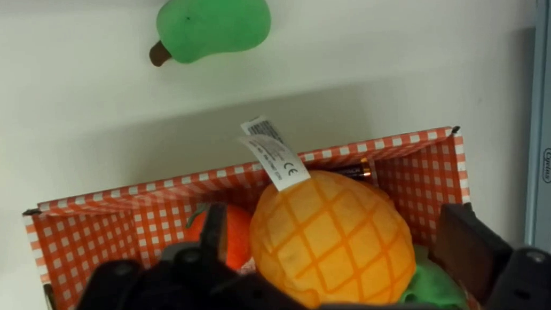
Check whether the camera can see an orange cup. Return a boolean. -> False
Need depth of the red toy from the camera. Give it in inches. -> Estimated at 10.3 inches.
Pick the farther one: pixel (x=88, y=157) or pixel (x=248, y=17). -> pixel (x=88, y=157)
Where in the image can you see the pineapple plushie? -> (x=333, y=235)
